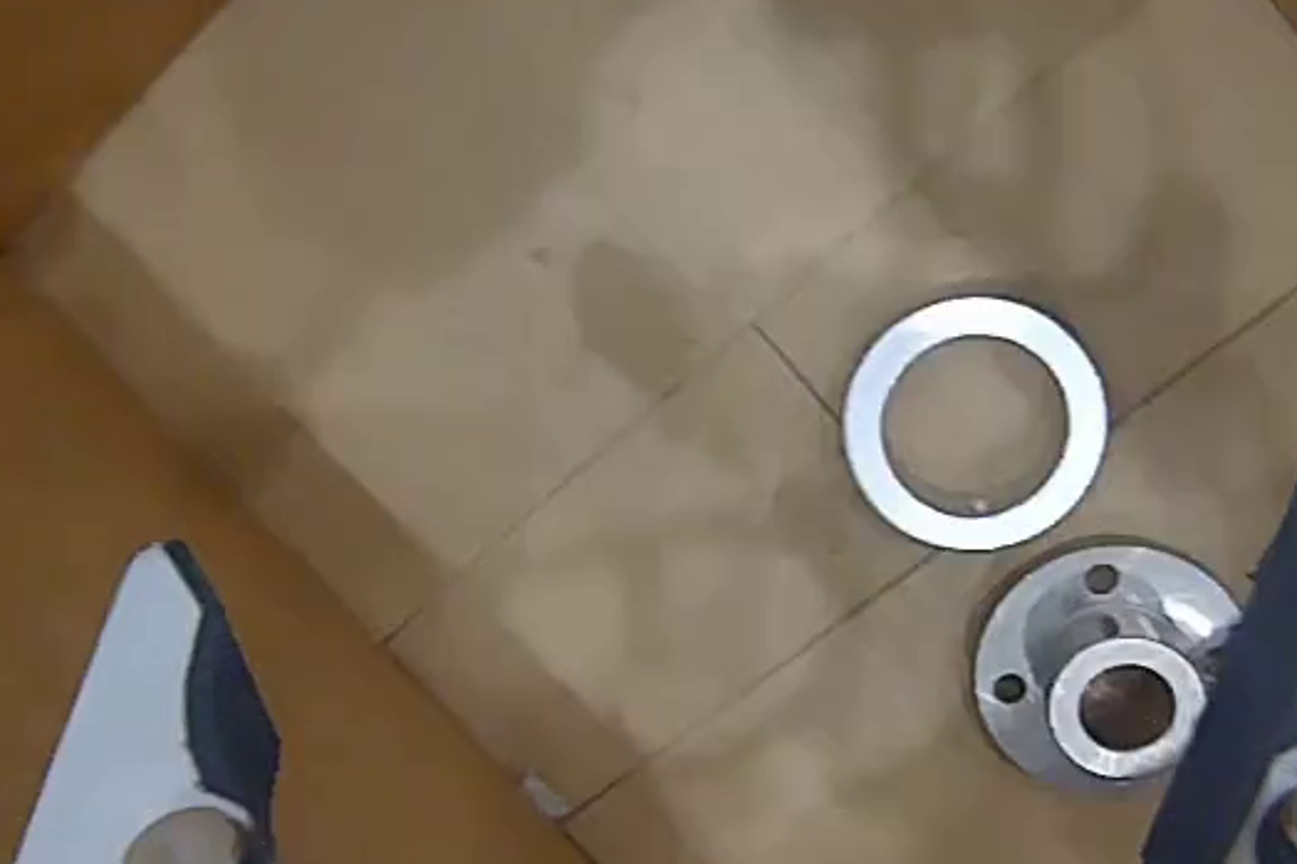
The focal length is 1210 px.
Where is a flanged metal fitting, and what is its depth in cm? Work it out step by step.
Pixel: (1070, 627)
Edges: (1047, 783), (1139, 542)
Size in pixels = sqrt((1139 - 1047)**2 + (783 - 542)**2) = 258 px
True size ~ 5.5 cm
Distance = focal length * true size / size in pixels = 1210 * 5.5 / 258 = 25.8 cm
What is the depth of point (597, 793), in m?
0.28
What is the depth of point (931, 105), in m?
0.23
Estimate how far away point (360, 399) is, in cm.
25.7
